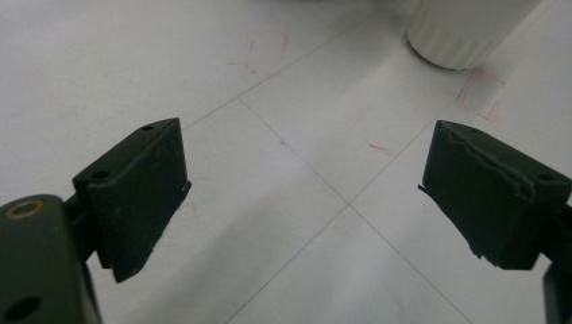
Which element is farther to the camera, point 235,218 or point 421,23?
point 421,23

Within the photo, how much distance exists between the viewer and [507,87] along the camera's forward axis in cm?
20.8

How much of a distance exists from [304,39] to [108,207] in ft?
0.608

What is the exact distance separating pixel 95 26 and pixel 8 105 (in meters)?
0.076

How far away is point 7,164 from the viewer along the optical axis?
0.146 metres

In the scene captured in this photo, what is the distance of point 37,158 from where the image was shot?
14.9 cm

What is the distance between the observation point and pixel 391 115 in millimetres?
186

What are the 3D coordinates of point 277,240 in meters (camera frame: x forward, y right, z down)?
(0.141, -0.004, 0.038)

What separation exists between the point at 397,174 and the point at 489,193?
0.095 metres

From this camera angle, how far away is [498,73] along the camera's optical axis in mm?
214

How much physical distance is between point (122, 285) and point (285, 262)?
0.071m

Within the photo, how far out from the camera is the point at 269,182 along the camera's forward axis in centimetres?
15.6

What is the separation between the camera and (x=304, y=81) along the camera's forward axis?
19.3cm

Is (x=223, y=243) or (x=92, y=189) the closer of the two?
(x=92, y=189)

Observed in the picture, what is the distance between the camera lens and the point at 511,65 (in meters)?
0.220

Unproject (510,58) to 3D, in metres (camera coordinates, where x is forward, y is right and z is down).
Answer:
(0.223, 0.173, -0.080)

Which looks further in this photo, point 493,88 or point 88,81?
point 493,88

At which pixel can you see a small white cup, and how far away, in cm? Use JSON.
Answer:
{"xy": [464, 30], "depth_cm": 17.8}
